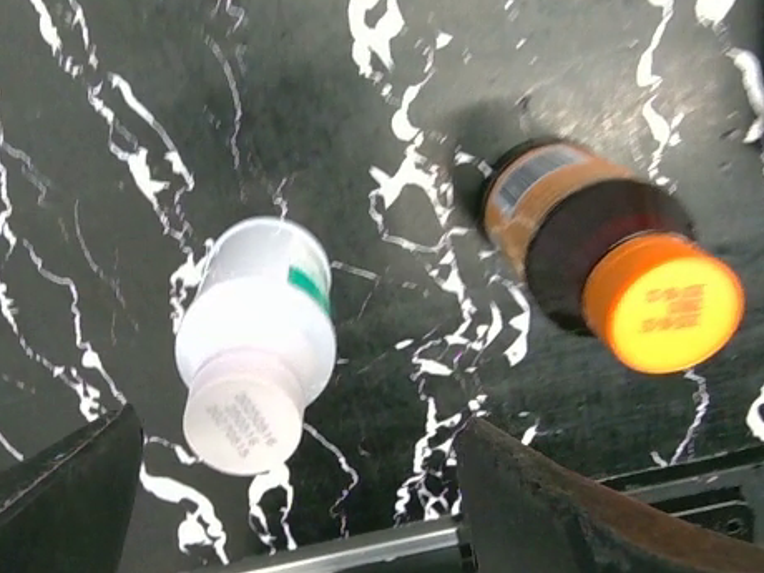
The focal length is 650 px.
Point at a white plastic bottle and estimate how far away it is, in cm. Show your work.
Pixel: (254, 341)
Edge pixels: (176, 346), (334, 346)
Size in pixels = 334 − 176 = 158 px
Actual size ≈ 4.4 cm
Depth = focal length × actual size ÷ size in pixels = 650 × 4.4 ÷ 158 = 18.1 cm
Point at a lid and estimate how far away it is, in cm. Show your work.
Pixel: (660, 299)
Edge pixels: (612, 251), (714, 353)
Size in pixels = √((714 − 612)² + (353 − 251)²) = 144 px
Actual size ≈ 3.2 cm
Depth = focal length × actual size ÷ size in pixels = 650 × 3.2 ÷ 144 = 14.4 cm
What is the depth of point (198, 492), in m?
0.291
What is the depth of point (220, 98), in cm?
21.6
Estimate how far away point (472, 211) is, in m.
0.232
